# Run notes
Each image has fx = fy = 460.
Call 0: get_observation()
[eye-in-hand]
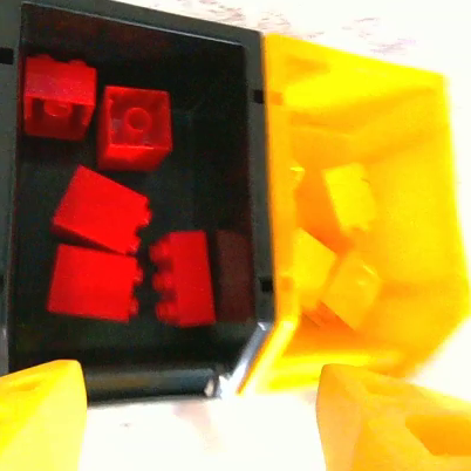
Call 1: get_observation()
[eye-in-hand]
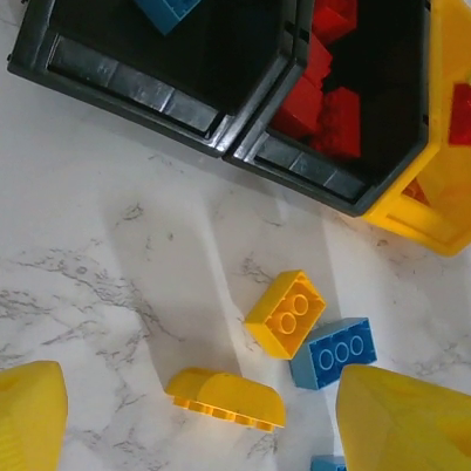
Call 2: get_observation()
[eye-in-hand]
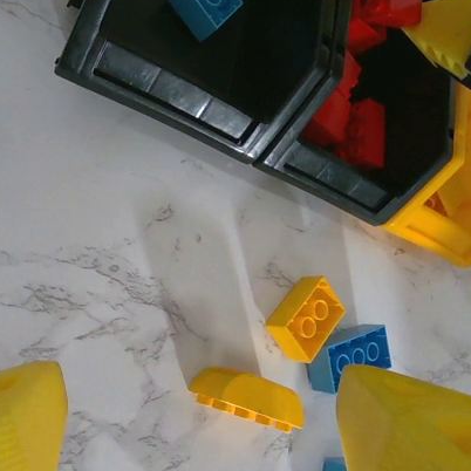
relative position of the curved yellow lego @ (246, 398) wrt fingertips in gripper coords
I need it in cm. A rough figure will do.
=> Right: 2cm, down: 12cm and forward: 11cm.
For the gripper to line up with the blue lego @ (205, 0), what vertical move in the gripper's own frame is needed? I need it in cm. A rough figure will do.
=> Up: 7cm.
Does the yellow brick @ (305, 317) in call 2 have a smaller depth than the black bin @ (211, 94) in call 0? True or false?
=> False.
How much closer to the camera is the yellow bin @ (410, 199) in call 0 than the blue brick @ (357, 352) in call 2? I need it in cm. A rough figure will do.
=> 5cm.
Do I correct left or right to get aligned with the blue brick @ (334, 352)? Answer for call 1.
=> Right.
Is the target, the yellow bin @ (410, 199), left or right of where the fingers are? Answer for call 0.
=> Right.
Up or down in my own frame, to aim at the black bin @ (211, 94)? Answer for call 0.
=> Up.
